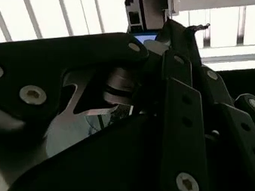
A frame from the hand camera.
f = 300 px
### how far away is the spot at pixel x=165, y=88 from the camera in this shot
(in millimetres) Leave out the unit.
94

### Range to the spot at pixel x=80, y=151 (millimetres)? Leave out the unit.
73

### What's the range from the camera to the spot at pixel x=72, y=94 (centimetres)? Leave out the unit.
9.9

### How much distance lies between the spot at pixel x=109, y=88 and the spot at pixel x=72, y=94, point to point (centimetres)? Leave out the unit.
1.5

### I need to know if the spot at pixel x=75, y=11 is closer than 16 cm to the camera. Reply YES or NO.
NO

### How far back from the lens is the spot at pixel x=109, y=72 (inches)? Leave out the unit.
4.1

